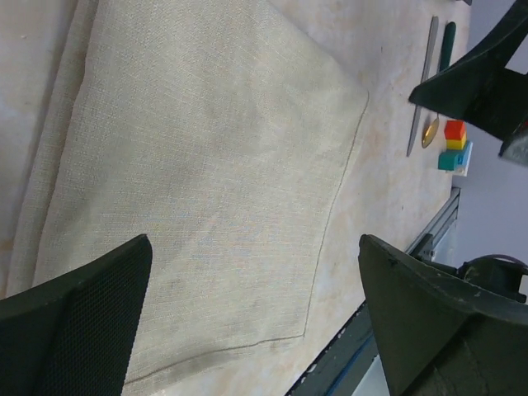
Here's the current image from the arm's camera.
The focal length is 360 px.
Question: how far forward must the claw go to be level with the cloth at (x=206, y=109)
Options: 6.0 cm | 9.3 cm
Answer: 9.3 cm

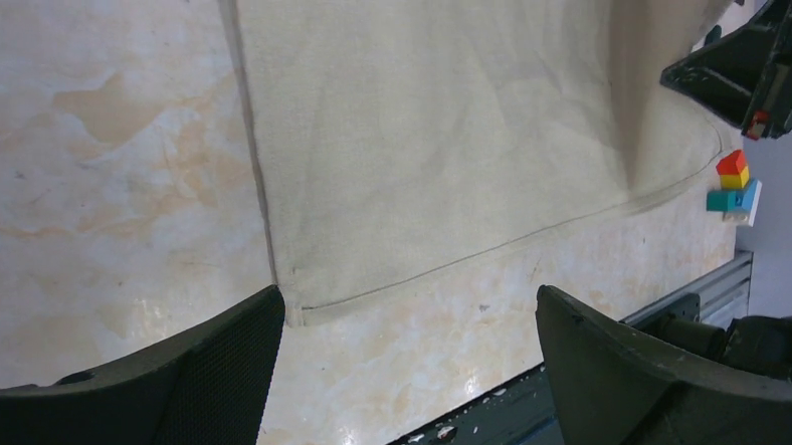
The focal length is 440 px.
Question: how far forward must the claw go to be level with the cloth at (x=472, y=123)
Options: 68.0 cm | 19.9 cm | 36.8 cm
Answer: 19.9 cm

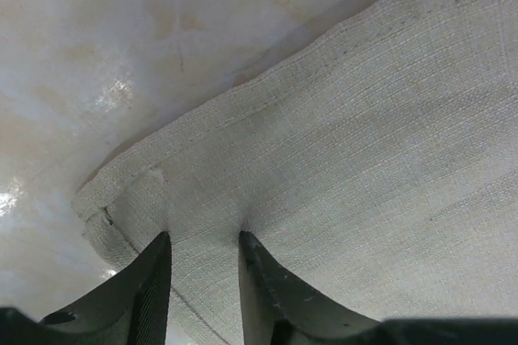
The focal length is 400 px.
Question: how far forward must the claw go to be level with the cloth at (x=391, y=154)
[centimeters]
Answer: 1.2 cm

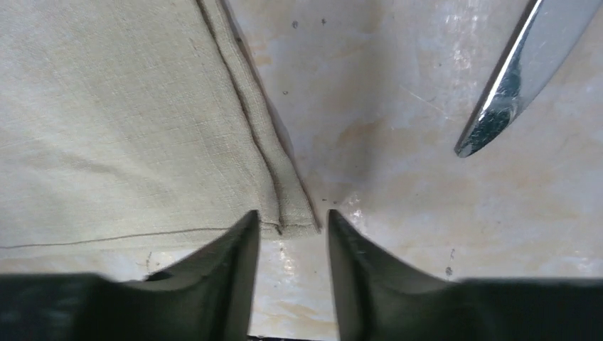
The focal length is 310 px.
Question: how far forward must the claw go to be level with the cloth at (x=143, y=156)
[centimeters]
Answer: 2.8 cm

